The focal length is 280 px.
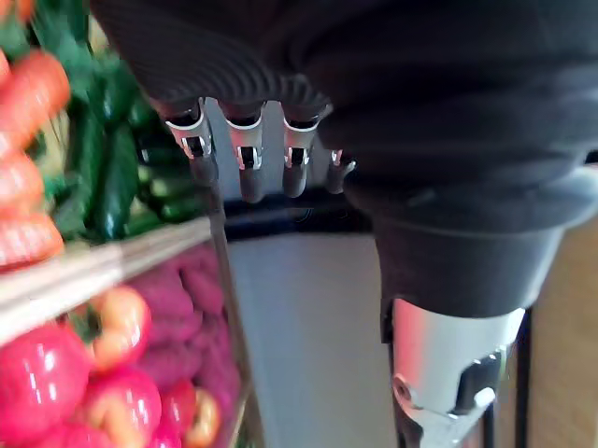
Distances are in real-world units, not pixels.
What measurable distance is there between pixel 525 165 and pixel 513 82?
0.01 metres

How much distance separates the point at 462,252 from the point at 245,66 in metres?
0.07

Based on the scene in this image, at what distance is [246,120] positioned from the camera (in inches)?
5.41

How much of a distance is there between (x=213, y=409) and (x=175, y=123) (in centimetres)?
40.5

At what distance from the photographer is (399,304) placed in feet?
0.24

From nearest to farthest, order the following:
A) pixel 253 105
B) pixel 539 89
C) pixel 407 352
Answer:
1. pixel 539 89
2. pixel 407 352
3. pixel 253 105

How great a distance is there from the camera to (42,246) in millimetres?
208

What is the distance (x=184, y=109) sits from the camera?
120 mm

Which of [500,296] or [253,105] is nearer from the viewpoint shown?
[500,296]

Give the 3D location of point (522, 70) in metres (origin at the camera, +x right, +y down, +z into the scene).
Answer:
(0.031, -0.023, 0.040)

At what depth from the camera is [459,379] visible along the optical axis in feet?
0.23

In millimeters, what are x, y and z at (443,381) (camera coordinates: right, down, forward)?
(35, 38, 72)

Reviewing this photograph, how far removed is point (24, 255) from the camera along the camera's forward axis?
196 mm

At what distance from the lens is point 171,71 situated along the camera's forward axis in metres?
0.07

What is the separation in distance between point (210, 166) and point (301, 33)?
0.13 metres

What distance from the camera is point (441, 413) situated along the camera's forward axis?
0.252 feet

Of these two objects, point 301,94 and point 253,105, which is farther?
point 253,105

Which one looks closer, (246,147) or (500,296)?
(500,296)

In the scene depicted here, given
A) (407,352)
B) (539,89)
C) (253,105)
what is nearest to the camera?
(539,89)

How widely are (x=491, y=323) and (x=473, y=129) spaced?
0.141 ft

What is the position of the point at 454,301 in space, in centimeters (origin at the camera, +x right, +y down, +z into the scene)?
(3.3, 1.5, 6.3)

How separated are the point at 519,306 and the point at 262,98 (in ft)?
0.28

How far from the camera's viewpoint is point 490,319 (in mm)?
62
